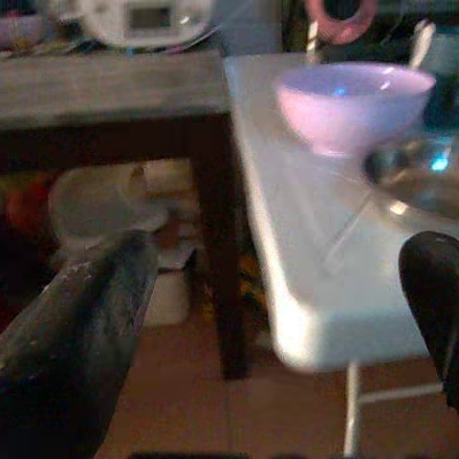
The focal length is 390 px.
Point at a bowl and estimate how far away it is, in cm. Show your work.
Location: (338, 115)
Endpoints: (282, 113), (426, 104)
Apparent size = √((426 - 282)² + (113 - 104)²) = 144 px
Actual size ≈ 12.0 cm
Depth = focal length × actual size / apparent size = 390 × 12.0 / 144 = 32.5 cm
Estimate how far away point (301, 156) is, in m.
0.363
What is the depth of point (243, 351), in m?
0.891
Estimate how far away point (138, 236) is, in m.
0.091
